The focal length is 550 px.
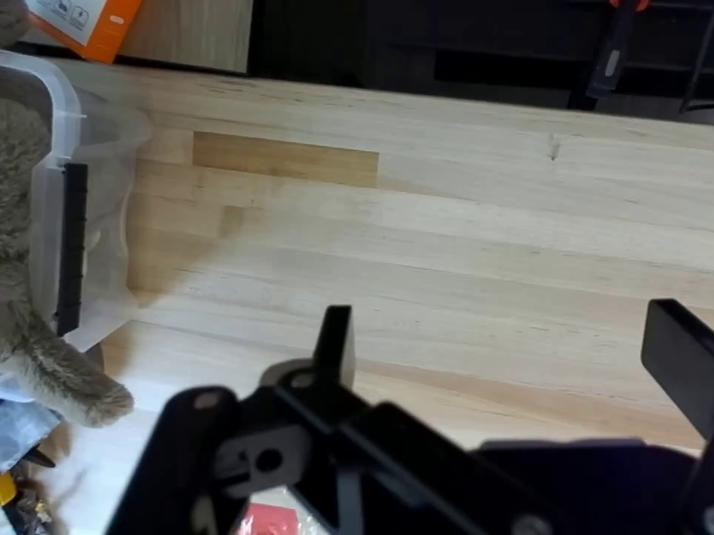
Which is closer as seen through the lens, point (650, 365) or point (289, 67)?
point (650, 365)

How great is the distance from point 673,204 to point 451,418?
283 mm

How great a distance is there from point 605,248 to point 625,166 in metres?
0.07

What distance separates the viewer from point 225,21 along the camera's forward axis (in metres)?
0.51

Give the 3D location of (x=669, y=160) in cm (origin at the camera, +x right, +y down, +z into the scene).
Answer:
(26.6, -9.2, 44.8)

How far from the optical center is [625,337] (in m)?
0.48

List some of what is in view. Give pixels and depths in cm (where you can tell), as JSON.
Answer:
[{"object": "black strip", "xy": [71, 249], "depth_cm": 44.4}, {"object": "pale wooden table", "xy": [391, 244], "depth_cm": 51.6}, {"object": "grey limb", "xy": [64, 372], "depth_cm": 42.7}, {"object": "clear tub", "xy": [111, 186]}]

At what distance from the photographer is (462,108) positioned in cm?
48.1

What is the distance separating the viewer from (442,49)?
0.46m

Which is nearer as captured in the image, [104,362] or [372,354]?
[372,354]

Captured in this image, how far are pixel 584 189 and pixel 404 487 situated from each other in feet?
1.46

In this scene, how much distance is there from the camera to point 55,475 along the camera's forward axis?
2.121 ft

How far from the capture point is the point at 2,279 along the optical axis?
42.9 centimetres

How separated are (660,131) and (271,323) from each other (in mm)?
399

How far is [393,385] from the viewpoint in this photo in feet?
1.77

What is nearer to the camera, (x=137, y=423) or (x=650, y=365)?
(x=650, y=365)

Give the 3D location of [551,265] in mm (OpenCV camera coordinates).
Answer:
(177, -2, 486)

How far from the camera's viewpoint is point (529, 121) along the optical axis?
1.539 ft
